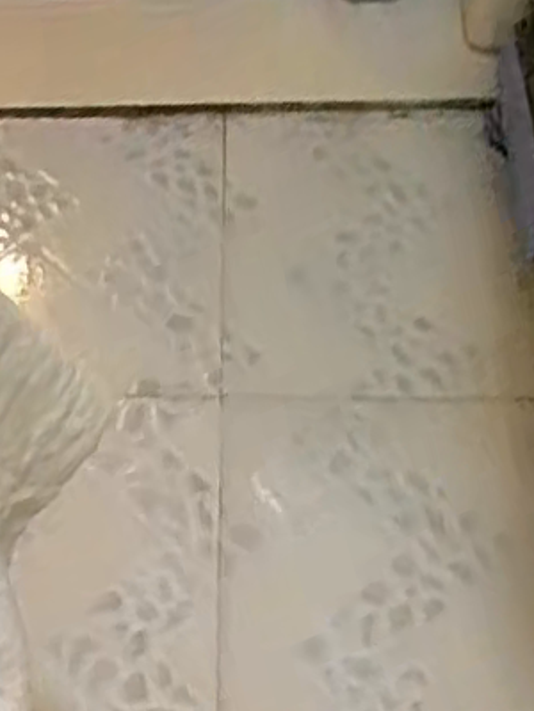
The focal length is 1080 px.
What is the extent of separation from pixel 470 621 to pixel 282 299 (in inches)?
10.31

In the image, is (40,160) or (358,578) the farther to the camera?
(40,160)

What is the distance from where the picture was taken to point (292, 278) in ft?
2.587

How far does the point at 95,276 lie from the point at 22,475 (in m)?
0.513

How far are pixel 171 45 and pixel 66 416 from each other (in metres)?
0.855

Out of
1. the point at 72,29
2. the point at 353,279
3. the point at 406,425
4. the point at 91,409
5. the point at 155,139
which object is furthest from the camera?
the point at 72,29

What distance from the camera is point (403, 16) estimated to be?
3.214 ft

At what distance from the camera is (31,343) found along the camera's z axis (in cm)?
28.5

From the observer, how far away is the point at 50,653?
607 mm

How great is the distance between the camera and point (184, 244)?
0.793m

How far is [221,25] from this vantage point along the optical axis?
1044mm

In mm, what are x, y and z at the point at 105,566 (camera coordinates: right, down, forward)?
(-97, 128, 638)

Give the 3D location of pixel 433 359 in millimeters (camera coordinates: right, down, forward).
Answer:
(116, 5, 779)

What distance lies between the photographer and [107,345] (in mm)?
764

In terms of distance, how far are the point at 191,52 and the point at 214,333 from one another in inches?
16.74

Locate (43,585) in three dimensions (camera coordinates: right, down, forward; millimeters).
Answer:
(-135, 139, 631)

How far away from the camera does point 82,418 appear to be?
30.5 centimetres

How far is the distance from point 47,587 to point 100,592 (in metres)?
0.034

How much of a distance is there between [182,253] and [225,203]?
0.176 ft

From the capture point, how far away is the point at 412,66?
1.017 metres

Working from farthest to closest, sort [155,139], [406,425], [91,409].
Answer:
[155,139] → [406,425] → [91,409]

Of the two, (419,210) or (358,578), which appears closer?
(358,578)

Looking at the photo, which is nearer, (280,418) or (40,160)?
(280,418)
